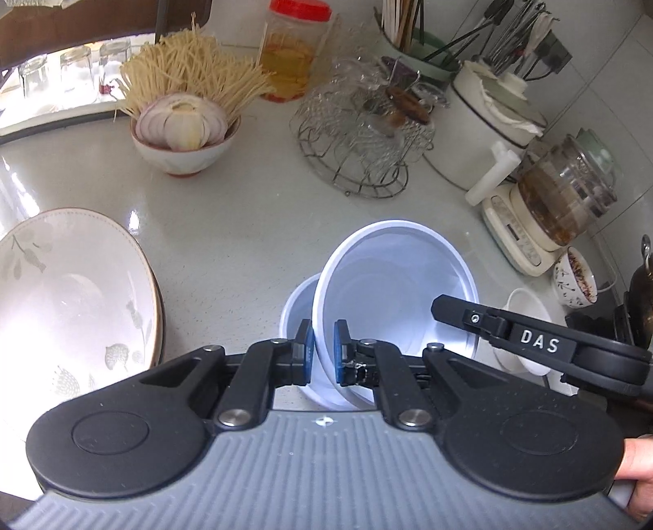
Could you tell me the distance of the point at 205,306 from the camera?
25.0 centimetres

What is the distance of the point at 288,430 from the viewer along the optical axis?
0.186 ft

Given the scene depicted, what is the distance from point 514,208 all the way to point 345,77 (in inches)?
14.84

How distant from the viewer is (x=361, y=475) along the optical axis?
4.4 centimetres

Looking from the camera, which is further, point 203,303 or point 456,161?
point 456,161

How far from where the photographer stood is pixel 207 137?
249 mm

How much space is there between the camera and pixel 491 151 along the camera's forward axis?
1.339 feet

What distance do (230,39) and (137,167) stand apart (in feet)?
0.952

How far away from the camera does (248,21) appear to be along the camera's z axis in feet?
1.247

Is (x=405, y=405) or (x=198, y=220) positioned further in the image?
(x=198, y=220)

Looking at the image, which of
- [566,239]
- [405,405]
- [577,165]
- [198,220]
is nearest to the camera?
[405,405]

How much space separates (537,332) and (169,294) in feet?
0.894

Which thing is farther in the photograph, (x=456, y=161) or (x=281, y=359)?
(x=456, y=161)

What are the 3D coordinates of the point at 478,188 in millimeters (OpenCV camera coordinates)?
(236, -106, 424)

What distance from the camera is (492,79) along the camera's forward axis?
0.385 m

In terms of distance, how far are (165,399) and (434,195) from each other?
46.0 cm

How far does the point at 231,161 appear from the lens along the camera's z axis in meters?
0.342

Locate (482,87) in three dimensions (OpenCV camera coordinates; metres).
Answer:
(0.232, -0.252, 0.358)

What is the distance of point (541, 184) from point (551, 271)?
18.9 cm

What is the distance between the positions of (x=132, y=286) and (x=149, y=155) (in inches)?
5.16

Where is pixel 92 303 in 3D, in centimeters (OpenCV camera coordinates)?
(-19.7, 4.0, 19.9)

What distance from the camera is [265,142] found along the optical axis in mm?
380

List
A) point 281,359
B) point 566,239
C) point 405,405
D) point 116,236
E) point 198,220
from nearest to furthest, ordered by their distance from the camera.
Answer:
1. point 405,405
2. point 281,359
3. point 116,236
4. point 198,220
5. point 566,239
